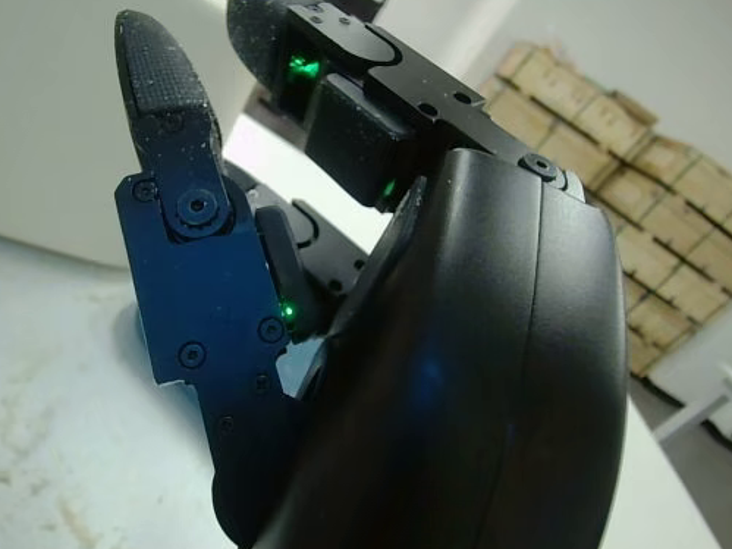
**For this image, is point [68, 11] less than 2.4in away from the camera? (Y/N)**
N

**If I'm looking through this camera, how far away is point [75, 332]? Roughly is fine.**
7in

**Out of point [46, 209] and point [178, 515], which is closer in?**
point [178, 515]

